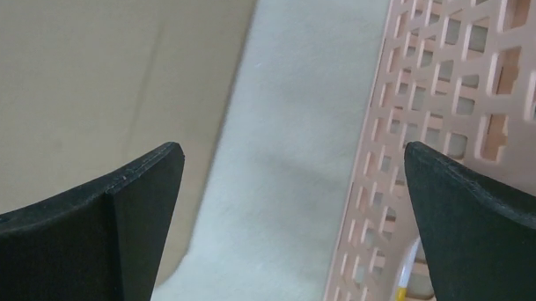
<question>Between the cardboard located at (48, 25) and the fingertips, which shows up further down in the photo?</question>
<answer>the fingertips</answer>
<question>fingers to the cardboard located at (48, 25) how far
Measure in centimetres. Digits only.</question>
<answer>18.0</answer>
